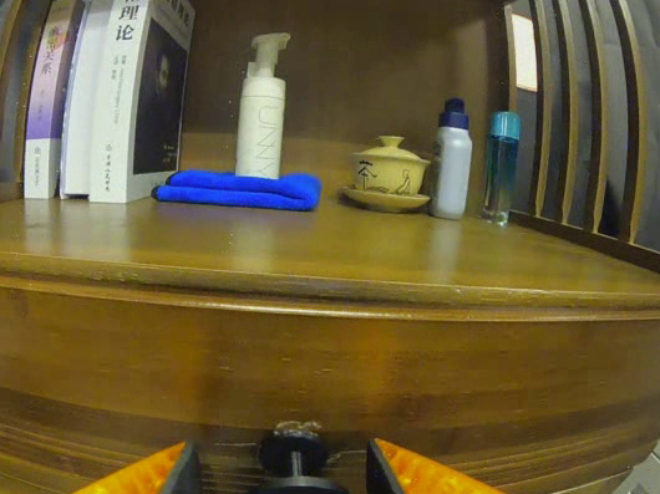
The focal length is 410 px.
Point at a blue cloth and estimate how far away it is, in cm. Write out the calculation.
Pixel: (199, 187)
Edge pixels: (158, 187), (319, 193)
Size in the image = √((319 - 158)² + (193 - 187)²) = 161 px
Actual size ≈ 13.7 cm
Distance = focal length · actual size / size in the image = 410 · 13.7 / 161 = 34.9 cm
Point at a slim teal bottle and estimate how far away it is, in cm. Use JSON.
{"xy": [503, 125], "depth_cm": 36.0}
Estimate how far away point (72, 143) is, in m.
0.31
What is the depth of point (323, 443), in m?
0.14
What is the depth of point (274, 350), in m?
0.13
